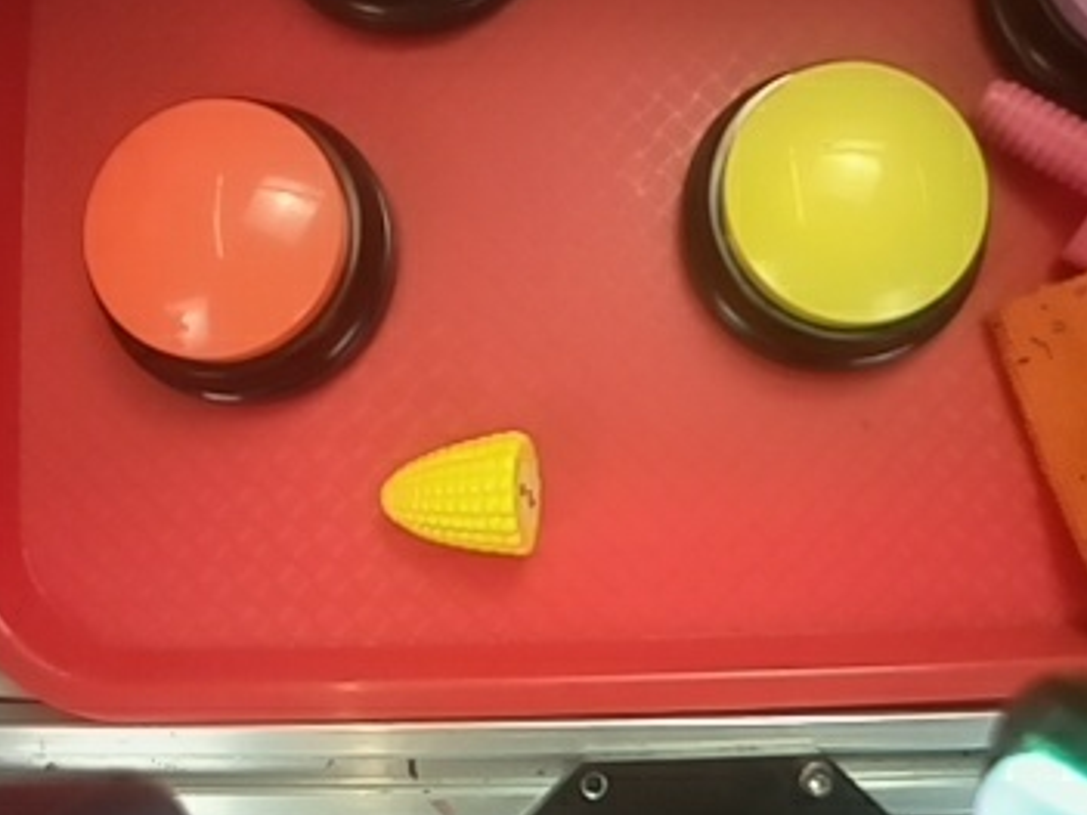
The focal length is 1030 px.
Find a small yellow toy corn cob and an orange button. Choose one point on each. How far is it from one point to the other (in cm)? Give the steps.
Small yellow toy corn cob: pixel (462, 491), depth ≈ 27.3 cm
Orange button: pixel (230, 237), depth ≈ 26.6 cm
Offset across the image ≈ 9.0 cm
Depth offset = 27.3 - 26.6 = 0.7 cm
Straight-line distance = √(offset across the image² + depth offset²) = √(9.0² + 0.7²) = 9.0 cm
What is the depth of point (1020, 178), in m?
0.316
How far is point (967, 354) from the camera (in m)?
0.312
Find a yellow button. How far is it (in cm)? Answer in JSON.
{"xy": [846, 199], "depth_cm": 28.0}
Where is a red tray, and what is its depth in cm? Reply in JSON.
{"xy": [17, 336], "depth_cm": 30.1}
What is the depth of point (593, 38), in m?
0.314
